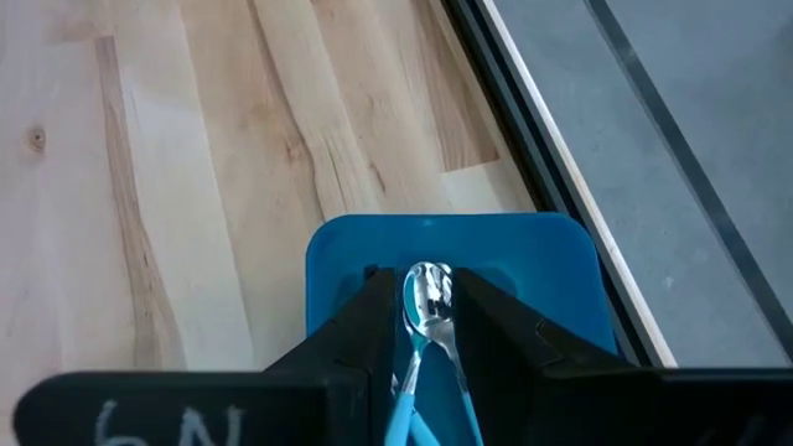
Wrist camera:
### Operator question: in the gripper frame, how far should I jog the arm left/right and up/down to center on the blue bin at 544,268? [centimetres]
The alignment correction needed for the blue bin at 544,268 in the gripper frame is 6.1 cm right and 3.3 cm down.

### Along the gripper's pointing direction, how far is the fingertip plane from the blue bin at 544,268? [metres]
To be level with the blue bin at 544,268, the gripper must still advance 0.076 m.

